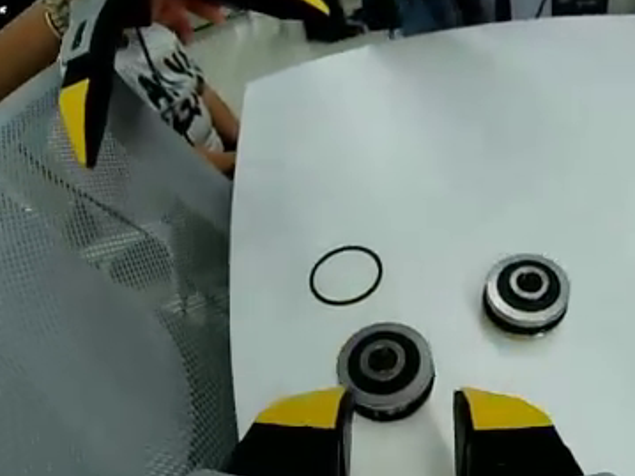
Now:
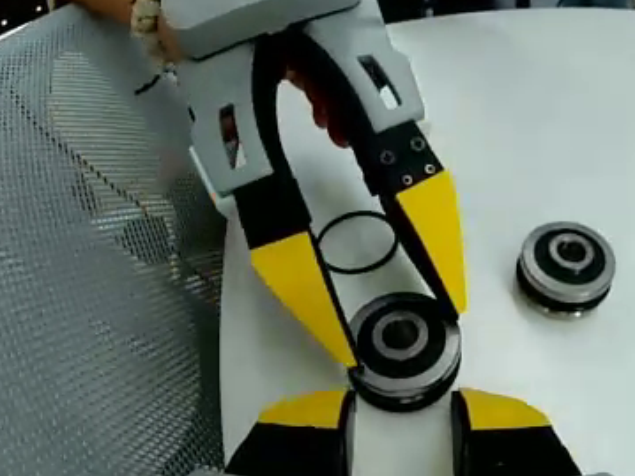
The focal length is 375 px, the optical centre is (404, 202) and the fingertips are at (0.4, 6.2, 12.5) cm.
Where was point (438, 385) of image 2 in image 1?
[417, 399]
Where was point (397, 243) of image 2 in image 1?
[379, 275]
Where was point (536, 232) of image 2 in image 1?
[499, 264]
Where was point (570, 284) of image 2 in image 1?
[529, 311]
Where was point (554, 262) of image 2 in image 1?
[514, 293]
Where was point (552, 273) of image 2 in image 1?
[513, 303]
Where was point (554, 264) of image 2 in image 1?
[514, 295]
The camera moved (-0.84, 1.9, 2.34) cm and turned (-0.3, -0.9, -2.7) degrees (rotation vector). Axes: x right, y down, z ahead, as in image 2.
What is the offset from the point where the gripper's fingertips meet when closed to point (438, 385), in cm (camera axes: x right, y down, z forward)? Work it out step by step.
Same point in image 1: (417, 399)
Lens distortion: too large to triangulate
Depth ≈ 11.5 cm
Right of the camera ≈ 1.1 cm
Down from the camera ≈ 6.1 cm
From the fingertips = (right, down, depth) - fingertips = (1.1, 6.1, 11.5) - (0.4, 6.2, 12.5) = (0.7, -0.1, -1.0) cm
If I closed now, would that point be between the fingertips? yes
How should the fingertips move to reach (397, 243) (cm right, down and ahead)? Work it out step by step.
Same point in image 1: (379, 275)
Lens distortion: small
Corrected for the turn = (379, 275) rotated by (0.3, 0.9, 2.7) degrees = (382, 272)
Shift in y = 272 - 243 = 29 px
Pixels from centre = 272 - 202 = 70 px
Depth = (focal length · move down - pixels from centre · move ahead) / shift = (375 · 1.9 - 70 · 2.34) / 29 = (712.5 - 163.8) / 29 = 548.7 / 29 = 18.9 cm
Right of the camera = (x - centre x) · depth / focal length = (397 - 404) · 18.9 / 375 = -0.4 cm
Down from the camera = (y - centre y) · depth / focal length = (243 - 202) · 18.9 / 375 = 2.1 cm
From the fingertips = (right, down, depth) - fingertips = (-0.4, 2.1, 18.9) - (0.4, 6.2, 12.5) = (-0.8, -4.1, 6.4) cm
If I closed now, would that point be between the fingertips? no
